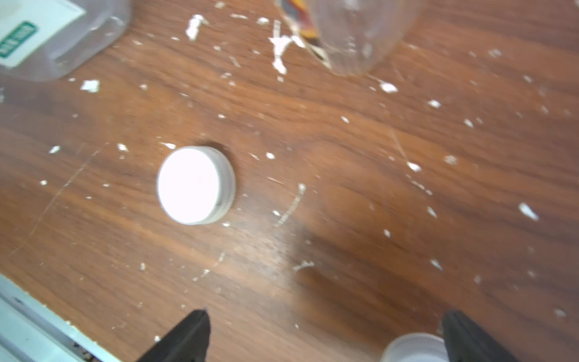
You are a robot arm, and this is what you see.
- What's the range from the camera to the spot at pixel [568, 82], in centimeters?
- The spot at pixel [568, 82] sits about 10.3 cm away.
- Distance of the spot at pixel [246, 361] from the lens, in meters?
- About 0.150 m.
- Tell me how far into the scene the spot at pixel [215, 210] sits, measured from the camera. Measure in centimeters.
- I'd say 14.6 cm.
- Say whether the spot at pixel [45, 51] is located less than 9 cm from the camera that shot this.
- No
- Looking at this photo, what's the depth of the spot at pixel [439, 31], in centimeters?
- Maybe 12.1 cm.
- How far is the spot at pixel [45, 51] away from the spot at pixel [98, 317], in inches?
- I'd say 6.2 in.
